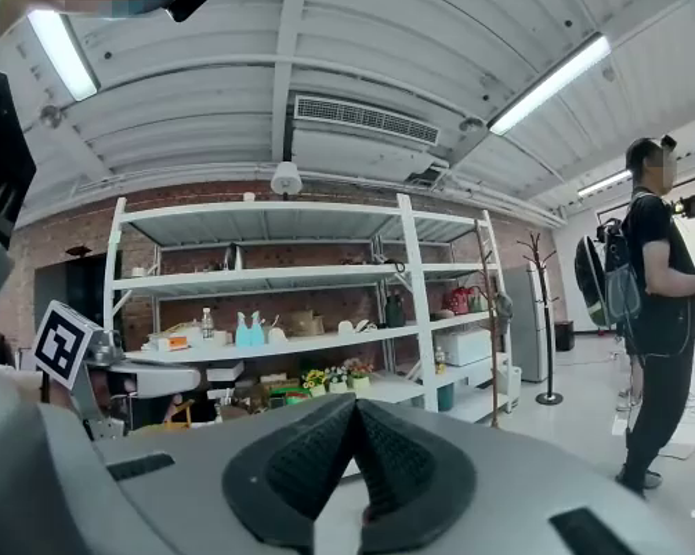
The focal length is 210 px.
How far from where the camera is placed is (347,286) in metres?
1.883

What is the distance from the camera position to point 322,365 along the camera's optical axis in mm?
1725

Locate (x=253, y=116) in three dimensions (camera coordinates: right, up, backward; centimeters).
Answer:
(-82.4, 141.0, -153.1)

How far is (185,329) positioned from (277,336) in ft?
2.077

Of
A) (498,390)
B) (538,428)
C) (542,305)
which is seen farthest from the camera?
(542,305)

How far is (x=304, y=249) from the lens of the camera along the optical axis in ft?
6.169

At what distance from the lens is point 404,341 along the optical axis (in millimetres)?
1968

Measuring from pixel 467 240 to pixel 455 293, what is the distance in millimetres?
1174

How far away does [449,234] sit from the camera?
6.585ft

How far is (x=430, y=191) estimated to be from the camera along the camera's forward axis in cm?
231.0

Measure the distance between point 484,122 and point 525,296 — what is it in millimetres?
1968

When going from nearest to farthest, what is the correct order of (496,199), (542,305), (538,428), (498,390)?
1. (538,428)
2. (498,390)
3. (542,305)
4. (496,199)

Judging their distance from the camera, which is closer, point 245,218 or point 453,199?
point 245,218

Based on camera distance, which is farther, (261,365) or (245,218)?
(261,365)

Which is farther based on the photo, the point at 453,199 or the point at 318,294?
the point at 453,199

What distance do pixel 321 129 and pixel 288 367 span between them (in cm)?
199.7

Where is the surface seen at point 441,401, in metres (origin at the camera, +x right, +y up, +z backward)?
(0.809, -1.063, -1.516)

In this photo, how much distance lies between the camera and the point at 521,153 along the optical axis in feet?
6.585

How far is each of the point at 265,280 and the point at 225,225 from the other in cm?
52.8

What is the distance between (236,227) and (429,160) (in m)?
1.828

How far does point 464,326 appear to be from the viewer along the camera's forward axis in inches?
83.28

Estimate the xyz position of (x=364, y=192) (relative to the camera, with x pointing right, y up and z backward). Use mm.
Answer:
(172, 923, -2197)

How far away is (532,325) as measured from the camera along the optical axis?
1925 mm
